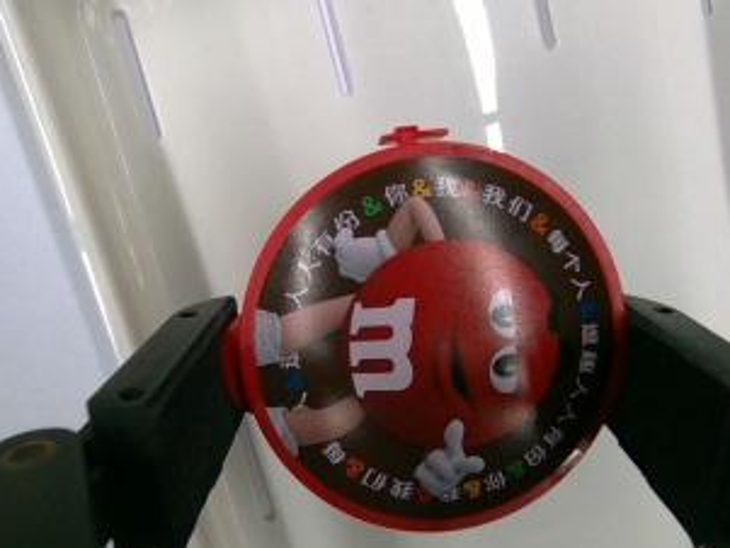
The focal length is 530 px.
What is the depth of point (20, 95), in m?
0.14
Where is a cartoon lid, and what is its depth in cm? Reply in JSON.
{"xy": [430, 340], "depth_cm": 7.4}
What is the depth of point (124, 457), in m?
0.07
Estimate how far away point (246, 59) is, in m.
0.15
